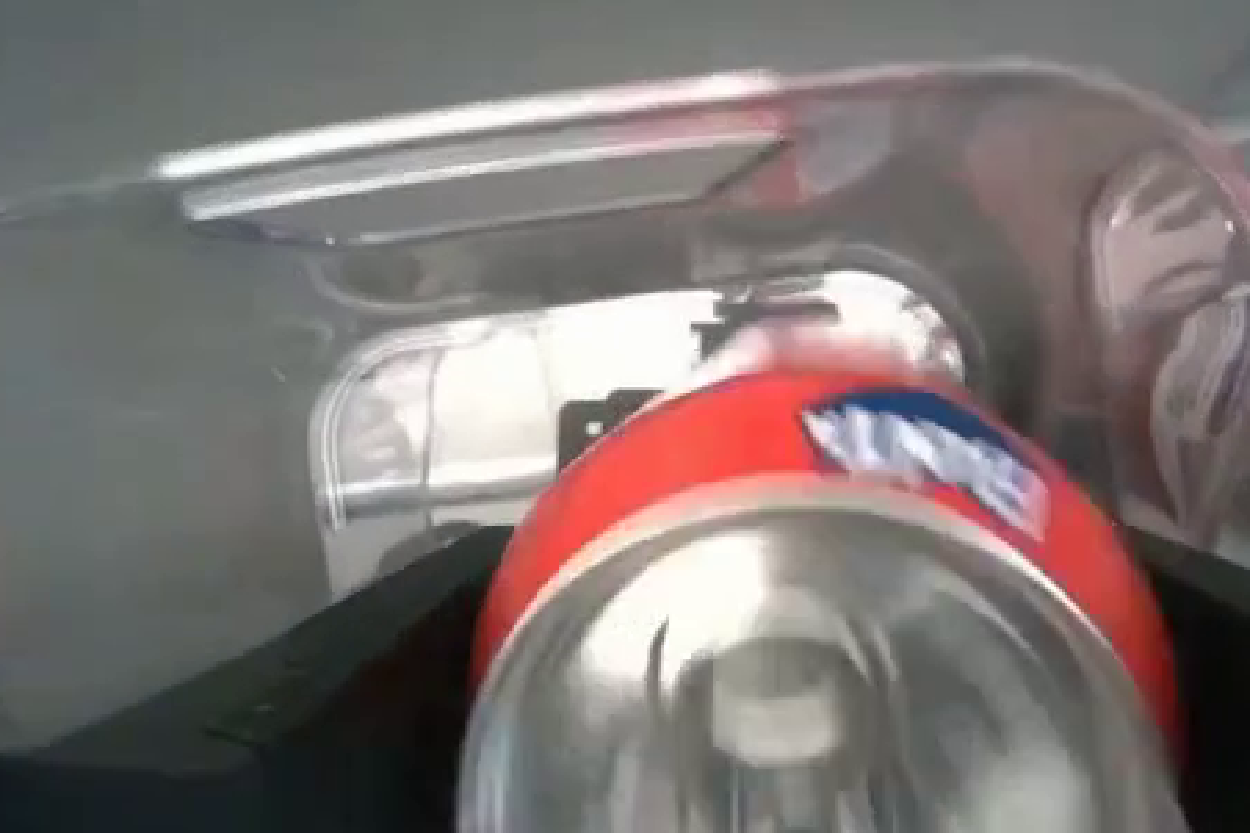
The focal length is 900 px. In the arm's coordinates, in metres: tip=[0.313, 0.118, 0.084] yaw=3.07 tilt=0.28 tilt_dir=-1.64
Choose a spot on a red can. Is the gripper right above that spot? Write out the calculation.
Red can: pixel (825, 610)
Going straight down, the gripper lands at: (803, 569)
Gap right in the picture ~ -0.001 m
Gap up in the picture ~ 0.005 m, ignoring height (the point only appears below the landing spot because of the viewpoint)
Picture right, in the arm's axes = (cos(yaw), sin(yaw)) = (cos(3.07), sin(3.07)) = (-0.997, 0.072)
Picture up, in the arm's axes = (-sin(yaw), cos(yaw)) = (-0.072, -0.997)
Move = gap right * picture right + gap up * picture up = -0.001 * (-0.997, 0.072) + 0.005 * (-0.072, -0.997) = (0.001, -0.005) m
Target = tip + move = (0.313, 0.118) + (0.001, -0.005) = (0.314, 0.113) m
Distance to move = sqrt(0.001**2 + (-0.005)**2) = 0.005 m
Lined up (within 0.02 m)? 0.005 < 0.02, so yes
